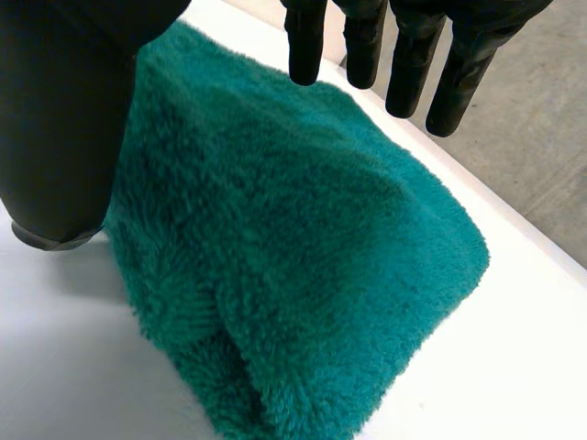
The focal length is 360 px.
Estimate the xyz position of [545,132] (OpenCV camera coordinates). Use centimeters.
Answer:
(44.4, -14.8, 62.4)

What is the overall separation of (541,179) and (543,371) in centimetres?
52.6

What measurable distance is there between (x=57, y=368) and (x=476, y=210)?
456mm

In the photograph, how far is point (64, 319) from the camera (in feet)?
0.397

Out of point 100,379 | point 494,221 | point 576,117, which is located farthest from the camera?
point 576,117

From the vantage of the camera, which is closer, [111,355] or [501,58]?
[111,355]

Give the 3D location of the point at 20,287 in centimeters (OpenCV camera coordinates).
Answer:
(-9.2, 2.4, 12.2)

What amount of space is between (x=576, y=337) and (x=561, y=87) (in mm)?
507

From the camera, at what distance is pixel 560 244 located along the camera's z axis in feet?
1.981

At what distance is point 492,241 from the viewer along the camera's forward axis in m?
0.372

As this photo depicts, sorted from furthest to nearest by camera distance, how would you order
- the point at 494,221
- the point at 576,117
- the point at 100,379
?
the point at 576,117 > the point at 494,221 > the point at 100,379

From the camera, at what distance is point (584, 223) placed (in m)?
0.582

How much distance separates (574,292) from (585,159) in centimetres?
30.6

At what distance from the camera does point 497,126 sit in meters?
0.678

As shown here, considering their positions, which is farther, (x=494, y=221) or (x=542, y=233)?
(x=542, y=233)

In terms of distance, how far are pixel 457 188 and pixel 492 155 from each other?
265 mm

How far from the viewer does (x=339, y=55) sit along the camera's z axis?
91.1cm

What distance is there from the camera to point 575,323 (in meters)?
0.314

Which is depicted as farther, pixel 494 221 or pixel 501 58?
pixel 501 58

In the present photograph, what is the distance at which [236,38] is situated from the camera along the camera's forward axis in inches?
18.82

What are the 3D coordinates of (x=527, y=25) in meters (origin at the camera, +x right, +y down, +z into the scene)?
(0.428, -0.346, 0.645)

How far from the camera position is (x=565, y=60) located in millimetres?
605

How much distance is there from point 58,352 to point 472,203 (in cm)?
47.5
